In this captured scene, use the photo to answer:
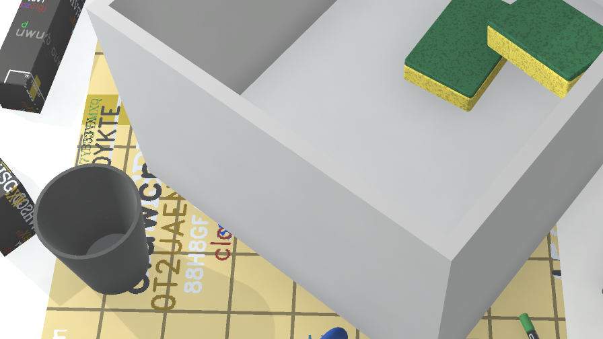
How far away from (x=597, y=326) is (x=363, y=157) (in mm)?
235

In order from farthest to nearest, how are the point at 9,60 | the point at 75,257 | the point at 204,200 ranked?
the point at 9,60, the point at 204,200, the point at 75,257

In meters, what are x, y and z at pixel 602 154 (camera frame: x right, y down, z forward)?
(0.244, -0.012, 0.787)

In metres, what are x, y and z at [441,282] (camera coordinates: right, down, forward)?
(0.083, 0.067, 0.577)

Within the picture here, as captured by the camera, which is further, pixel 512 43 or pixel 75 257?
pixel 512 43

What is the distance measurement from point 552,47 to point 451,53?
0.09m

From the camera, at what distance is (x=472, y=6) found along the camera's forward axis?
0.88 metres

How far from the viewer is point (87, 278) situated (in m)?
0.75

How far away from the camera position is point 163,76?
0.65 metres

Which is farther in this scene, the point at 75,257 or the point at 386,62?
the point at 386,62

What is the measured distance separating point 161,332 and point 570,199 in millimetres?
344

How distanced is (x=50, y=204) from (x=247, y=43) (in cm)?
21.8

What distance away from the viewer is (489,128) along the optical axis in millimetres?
842

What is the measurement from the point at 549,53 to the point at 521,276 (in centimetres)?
18.3

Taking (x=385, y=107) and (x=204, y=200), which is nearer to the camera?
(x=204, y=200)

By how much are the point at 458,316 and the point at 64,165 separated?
38.0 cm

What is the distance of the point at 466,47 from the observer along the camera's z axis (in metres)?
0.85

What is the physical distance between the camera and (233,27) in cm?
80.0

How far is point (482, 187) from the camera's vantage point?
2.668ft

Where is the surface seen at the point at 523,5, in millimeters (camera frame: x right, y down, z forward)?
(190, -141, 832)

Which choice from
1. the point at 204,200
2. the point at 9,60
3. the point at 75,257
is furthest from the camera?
the point at 9,60

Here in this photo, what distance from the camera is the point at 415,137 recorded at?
0.84 m

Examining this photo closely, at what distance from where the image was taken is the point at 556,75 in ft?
2.58
